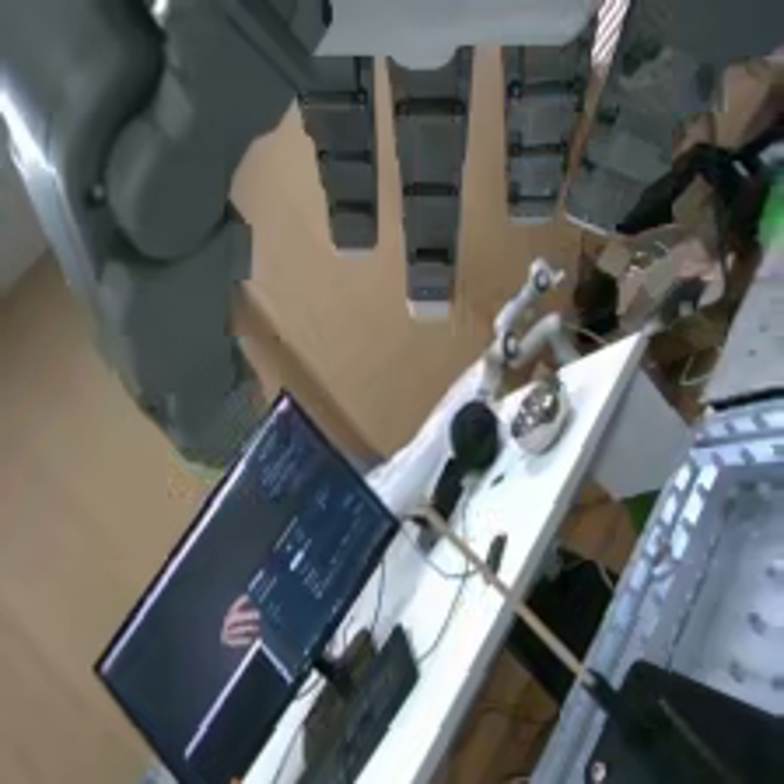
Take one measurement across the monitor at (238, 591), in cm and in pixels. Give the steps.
True size ≈ 33.4 cm
Opposite edges: (176, 550), (325, 649)
Apparent size = √((325 - 176)² + (649 - 550)²) = 179 px
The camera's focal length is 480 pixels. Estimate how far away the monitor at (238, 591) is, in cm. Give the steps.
Depth = focal length · true size / apparent size = 480 · 33.4 / 179 = 89.6 cm
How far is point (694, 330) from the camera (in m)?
1.99
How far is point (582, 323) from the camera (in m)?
3.13
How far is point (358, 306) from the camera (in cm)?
263.4
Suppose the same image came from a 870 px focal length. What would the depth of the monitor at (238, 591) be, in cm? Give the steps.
Depth = focal length · true size / apparent size = 870 · 33.4 / 179 = 162.3 cm
